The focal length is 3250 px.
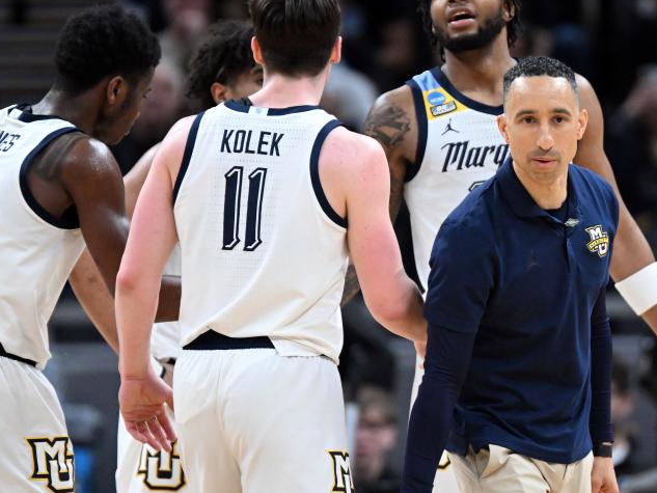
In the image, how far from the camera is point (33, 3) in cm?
2660

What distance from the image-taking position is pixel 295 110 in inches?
379

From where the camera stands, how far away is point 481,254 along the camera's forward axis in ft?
30.1

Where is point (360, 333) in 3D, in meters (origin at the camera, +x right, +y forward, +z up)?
(0.19, 19.28, -0.52)

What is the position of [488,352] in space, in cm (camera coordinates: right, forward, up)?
(46, 940, -31)

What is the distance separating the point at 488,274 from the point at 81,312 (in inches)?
442

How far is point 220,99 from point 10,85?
41.6 feet

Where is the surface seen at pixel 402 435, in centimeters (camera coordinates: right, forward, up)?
(45, 1974, -115)

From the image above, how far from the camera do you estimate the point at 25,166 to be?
1045 centimetres

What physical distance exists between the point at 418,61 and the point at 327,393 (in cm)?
1635

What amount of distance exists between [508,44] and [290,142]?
93.4 inches

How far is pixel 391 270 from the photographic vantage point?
31.4ft

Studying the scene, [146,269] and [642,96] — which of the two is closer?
[146,269]

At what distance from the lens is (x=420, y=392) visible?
360 inches

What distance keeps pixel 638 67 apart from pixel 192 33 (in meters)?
4.03

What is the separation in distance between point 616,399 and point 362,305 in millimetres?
2705

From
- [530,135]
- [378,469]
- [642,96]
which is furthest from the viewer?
[642,96]

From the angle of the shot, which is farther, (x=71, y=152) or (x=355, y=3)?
(x=355, y=3)

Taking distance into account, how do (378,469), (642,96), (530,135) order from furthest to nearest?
(642,96)
(378,469)
(530,135)

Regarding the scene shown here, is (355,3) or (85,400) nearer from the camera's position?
(85,400)

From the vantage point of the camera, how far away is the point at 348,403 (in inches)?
731

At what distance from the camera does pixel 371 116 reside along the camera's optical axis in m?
11.6

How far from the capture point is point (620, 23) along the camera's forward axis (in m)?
26.9
